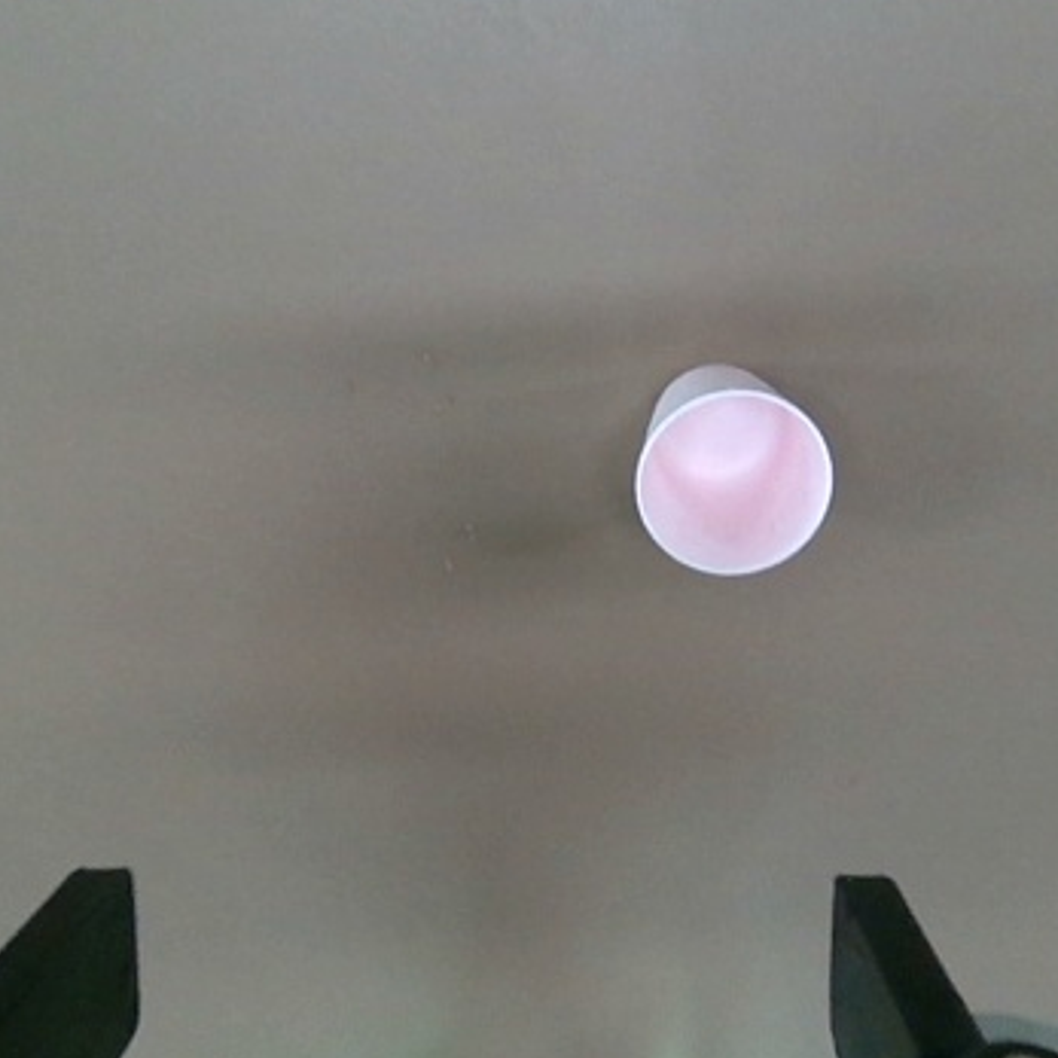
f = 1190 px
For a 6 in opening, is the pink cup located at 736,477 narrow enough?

Yes.

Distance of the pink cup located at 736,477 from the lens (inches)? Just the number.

21

